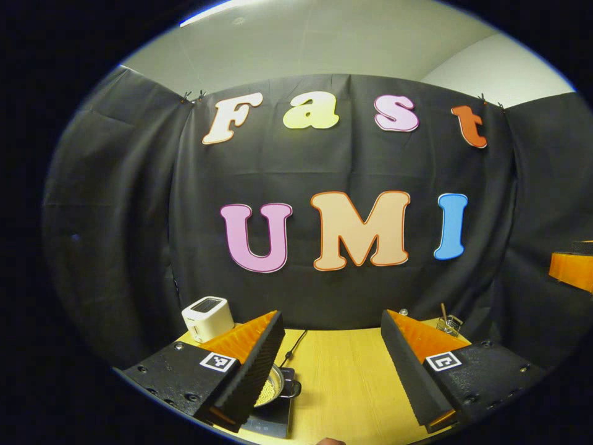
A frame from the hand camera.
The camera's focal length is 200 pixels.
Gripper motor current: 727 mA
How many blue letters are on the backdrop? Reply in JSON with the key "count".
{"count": 1}

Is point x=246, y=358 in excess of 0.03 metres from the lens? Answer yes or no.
Yes.

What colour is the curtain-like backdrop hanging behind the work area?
Black

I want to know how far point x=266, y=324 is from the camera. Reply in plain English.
The depth of point x=266, y=324 is 0.124 metres.

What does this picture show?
A fisheye view from a gripper with black and orange jaws over a wooden table, with a white appliance and a pot on it and colourful letters spelling "Fast UMI" on a black backdrop behind.

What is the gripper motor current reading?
727 mA

